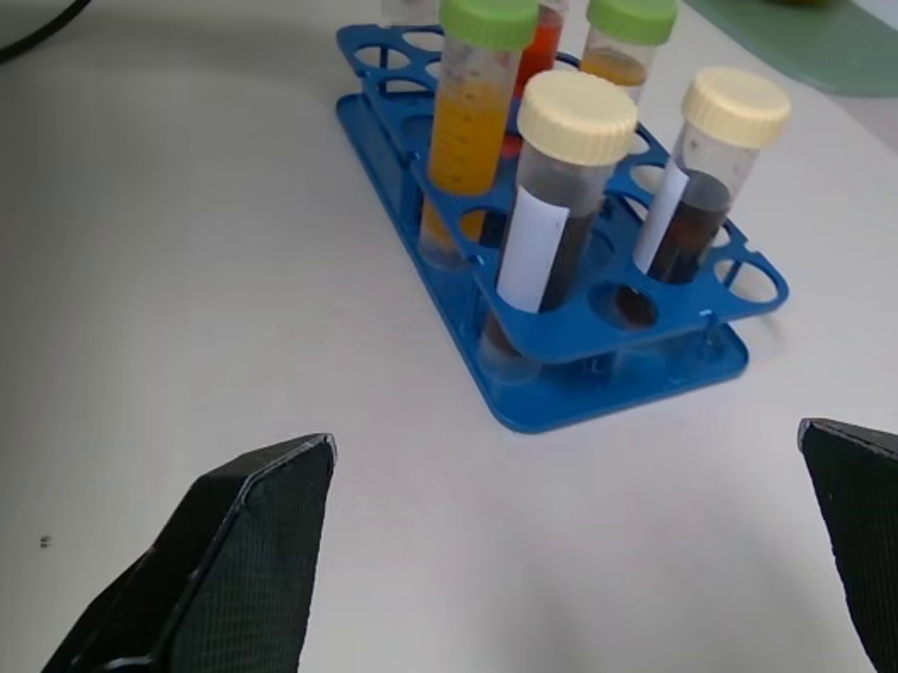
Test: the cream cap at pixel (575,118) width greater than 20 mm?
yes
